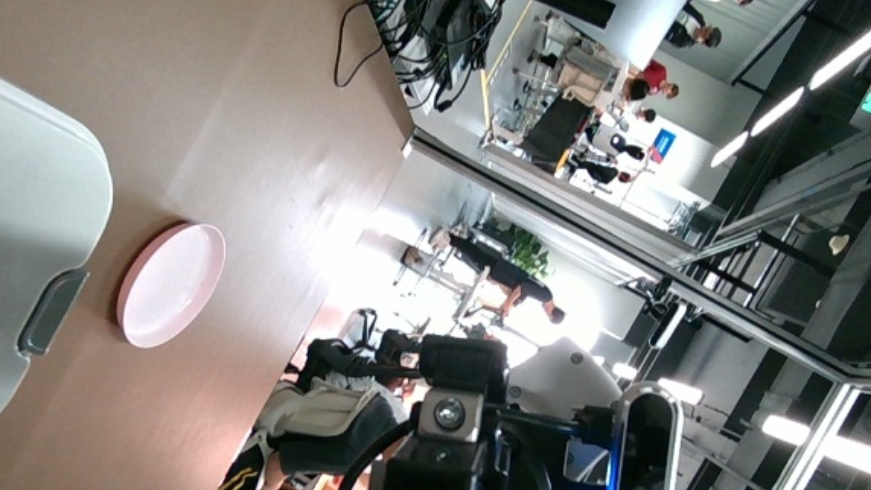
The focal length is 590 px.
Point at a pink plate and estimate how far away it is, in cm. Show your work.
Pixel: (169, 282)
Opposite edges: (124, 329), (220, 233)
Apparent size = √((220 − 124)² + (329 − 233)²) = 136 px
Actual size ≈ 18.2 cm
Depth = focal length × actual size ÷ apparent size = 590 × 18.2 ÷ 136 = 79.0 cm
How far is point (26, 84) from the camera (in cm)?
46.3
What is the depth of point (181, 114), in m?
0.649
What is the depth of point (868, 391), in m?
1.270
